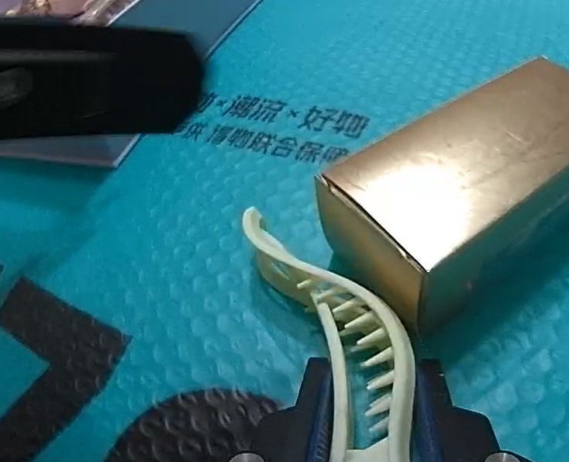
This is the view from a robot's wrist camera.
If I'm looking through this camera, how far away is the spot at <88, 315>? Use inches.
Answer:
I'd say 6.4 in.
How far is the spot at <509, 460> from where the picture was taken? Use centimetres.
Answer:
About 7.0 cm.
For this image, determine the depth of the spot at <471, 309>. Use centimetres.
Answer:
Looks like 13.3 cm.
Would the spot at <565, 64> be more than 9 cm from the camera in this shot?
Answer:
Yes
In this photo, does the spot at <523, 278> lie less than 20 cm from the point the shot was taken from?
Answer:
Yes
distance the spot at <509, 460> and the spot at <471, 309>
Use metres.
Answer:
About 0.067 m apart.
